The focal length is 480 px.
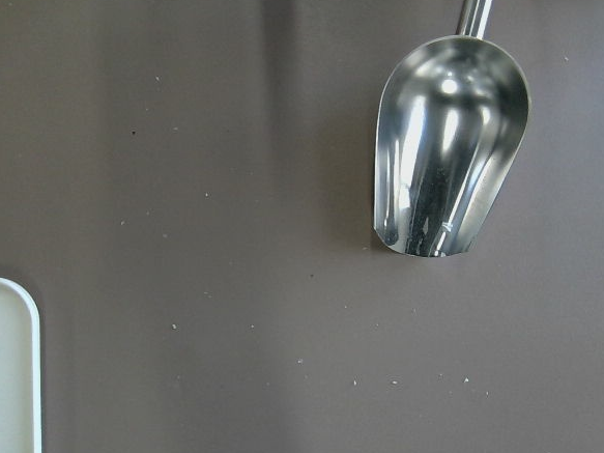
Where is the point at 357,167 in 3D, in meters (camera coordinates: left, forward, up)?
(-0.041, 0.350, 0.043)

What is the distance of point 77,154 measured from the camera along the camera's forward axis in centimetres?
35.7

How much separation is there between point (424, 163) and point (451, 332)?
0.124m

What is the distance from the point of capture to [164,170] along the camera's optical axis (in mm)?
355

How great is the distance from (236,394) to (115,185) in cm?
17.7

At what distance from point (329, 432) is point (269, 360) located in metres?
0.068

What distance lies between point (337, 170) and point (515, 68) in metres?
0.134

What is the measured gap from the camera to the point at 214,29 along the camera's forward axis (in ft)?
1.167

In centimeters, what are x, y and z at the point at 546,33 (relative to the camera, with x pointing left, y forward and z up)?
(-17.9, 34.7, 14.1)

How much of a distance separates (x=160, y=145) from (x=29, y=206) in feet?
0.350

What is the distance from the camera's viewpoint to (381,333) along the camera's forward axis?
347 mm

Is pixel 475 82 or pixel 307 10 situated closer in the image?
pixel 475 82

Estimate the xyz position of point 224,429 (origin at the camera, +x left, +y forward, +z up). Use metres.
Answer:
(0.057, 0.349, -0.148)

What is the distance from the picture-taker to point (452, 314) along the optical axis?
0.345 m

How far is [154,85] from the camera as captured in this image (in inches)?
14.03

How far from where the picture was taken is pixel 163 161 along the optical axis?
355 millimetres

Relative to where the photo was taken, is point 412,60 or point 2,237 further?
point 2,237

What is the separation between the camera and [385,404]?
34.6cm

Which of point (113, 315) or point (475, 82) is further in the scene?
point (113, 315)

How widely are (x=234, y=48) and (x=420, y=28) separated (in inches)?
5.38

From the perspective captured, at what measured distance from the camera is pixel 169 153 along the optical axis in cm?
35.5
